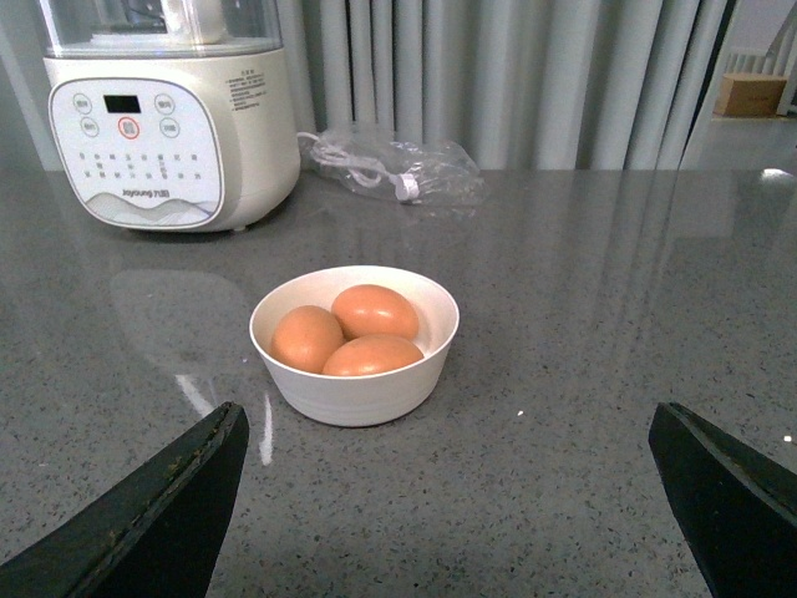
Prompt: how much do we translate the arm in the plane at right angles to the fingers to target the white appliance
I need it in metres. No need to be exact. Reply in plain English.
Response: Go 0.20 m to the left and 0.00 m up.

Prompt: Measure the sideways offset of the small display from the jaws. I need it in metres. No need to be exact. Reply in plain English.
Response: Roughly 0.25 m to the left for the small display.

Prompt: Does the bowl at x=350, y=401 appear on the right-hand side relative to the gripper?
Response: no

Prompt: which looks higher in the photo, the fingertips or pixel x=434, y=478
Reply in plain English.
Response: In the photo, the fingertips appear higher than pixel x=434, y=478.

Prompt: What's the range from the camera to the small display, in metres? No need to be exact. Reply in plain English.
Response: 0.41 m.

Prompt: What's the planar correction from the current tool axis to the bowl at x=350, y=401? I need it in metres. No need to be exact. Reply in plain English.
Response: To center the bowl at x=350, y=401 on the tool axis, the gripper moves 0.03 m to the left and 0.10 m down.

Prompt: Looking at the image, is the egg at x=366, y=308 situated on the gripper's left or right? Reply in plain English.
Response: For the egg at x=366, y=308, it's left.

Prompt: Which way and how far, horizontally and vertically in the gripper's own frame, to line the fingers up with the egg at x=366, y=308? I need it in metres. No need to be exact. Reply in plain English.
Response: To line the gripper up with the egg at x=366, y=308 in its own frame, it should move 0.03 m to the left and 0.09 m down.

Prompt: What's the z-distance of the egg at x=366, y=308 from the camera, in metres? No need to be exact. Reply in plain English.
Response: The camera is 0.31 m from the egg at x=366, y=308.

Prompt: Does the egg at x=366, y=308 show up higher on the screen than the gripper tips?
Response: Yes.

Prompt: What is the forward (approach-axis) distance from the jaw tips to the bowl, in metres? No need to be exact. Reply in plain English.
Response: Looks like 0.12 m.

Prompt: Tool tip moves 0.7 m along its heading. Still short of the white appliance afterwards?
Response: no

